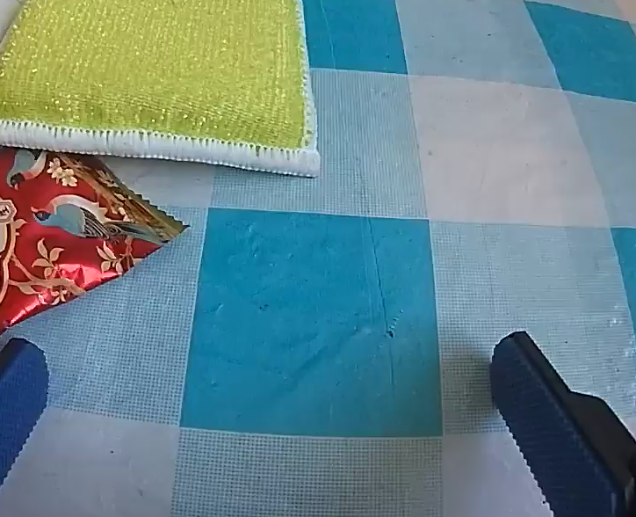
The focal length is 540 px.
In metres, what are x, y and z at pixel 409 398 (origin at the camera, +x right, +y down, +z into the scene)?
(0.020, 0.031, 0.115)

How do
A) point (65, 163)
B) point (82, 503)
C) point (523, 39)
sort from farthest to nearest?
point (523, 39)
point (65, 163)
point (82, 503)

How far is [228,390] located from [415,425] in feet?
0.13

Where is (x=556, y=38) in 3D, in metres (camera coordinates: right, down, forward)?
(0.095, -0.082, 0.183)

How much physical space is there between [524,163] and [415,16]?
0.07m

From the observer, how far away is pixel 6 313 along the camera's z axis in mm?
102

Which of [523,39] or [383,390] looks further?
[523,39]

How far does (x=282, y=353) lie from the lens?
11.8 cm

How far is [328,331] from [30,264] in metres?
0.07

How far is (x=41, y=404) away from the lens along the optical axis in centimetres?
10.3

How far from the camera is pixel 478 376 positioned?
0.12 meters

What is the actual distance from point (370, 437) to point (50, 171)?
0.10 meters

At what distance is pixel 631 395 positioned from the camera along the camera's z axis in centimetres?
11.7

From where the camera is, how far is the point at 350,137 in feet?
0.49

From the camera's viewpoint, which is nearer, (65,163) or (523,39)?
(65,163)

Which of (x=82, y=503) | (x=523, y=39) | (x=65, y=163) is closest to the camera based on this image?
(x=82, y=503)

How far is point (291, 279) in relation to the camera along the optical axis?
12.7 cm

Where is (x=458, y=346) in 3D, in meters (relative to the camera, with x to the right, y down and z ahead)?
(0.032, 0.021, 0.122)

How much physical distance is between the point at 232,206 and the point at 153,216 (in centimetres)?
2.0

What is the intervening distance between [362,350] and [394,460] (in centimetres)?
2.6

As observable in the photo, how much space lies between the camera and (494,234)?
137 millimetres

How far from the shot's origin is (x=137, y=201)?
128 millimetres
